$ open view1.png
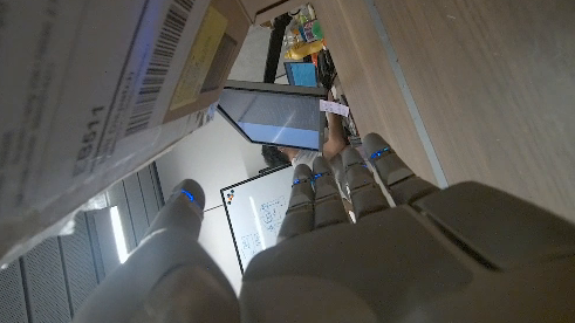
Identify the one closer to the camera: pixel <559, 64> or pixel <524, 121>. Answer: pixel <559, 64>
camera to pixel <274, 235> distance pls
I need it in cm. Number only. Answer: 193.1
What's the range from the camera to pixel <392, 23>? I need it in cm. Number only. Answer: 26.2
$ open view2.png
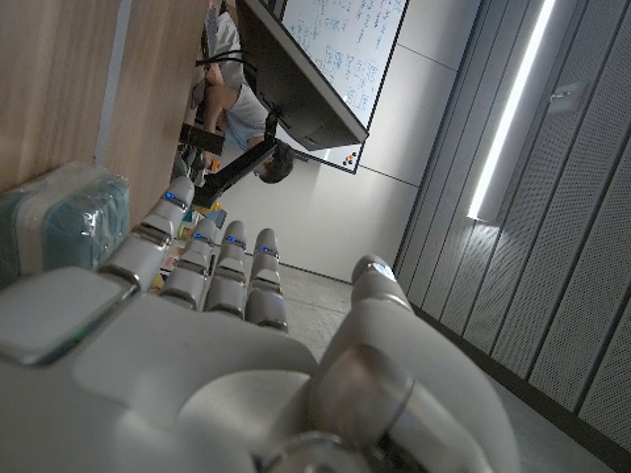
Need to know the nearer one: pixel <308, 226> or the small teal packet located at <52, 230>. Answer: small teal packet located at <52, 230>
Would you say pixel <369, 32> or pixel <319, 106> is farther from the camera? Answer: pixel <369, 32>
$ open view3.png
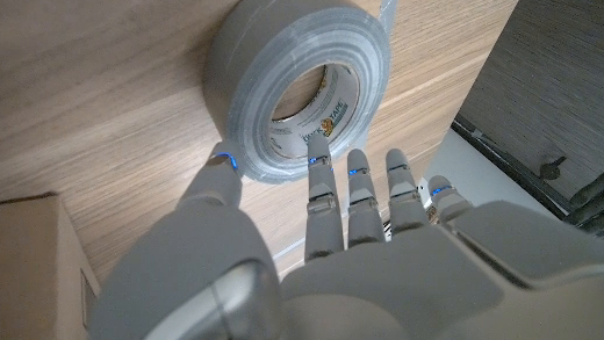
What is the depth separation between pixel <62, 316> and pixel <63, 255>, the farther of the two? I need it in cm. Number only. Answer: 2.3
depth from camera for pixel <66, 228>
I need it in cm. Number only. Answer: 18.2
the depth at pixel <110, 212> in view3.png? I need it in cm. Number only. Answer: 21.1
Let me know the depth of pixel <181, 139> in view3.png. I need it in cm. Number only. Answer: 20.7
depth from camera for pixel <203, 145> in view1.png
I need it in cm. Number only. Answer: 228.2
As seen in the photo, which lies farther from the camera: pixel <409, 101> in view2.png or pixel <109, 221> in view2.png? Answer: pixel <409, 101> in view2.png
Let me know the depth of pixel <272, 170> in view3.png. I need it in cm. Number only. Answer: 20.9
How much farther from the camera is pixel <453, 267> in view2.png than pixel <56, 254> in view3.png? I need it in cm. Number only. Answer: 174.3
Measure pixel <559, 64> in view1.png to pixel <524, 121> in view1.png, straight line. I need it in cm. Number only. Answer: 3.5
